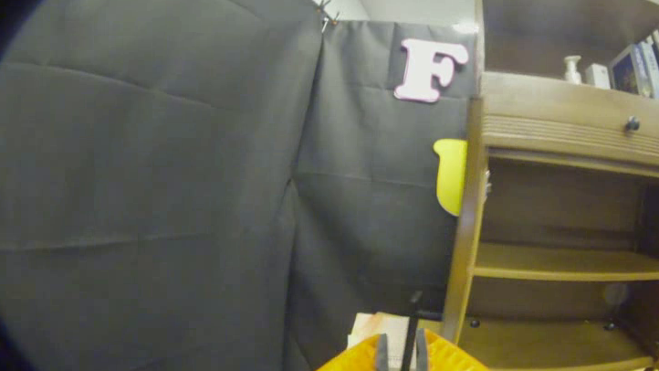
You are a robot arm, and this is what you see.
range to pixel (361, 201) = 101 centimetres
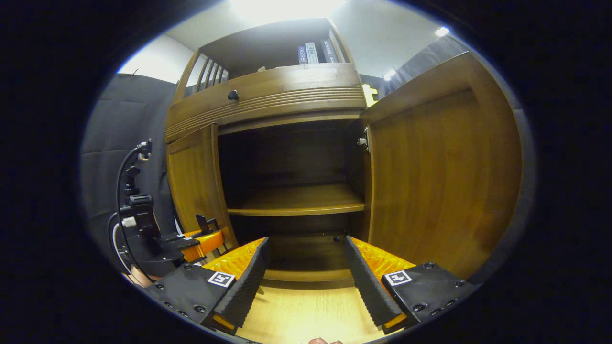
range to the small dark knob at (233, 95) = 27 centimetres
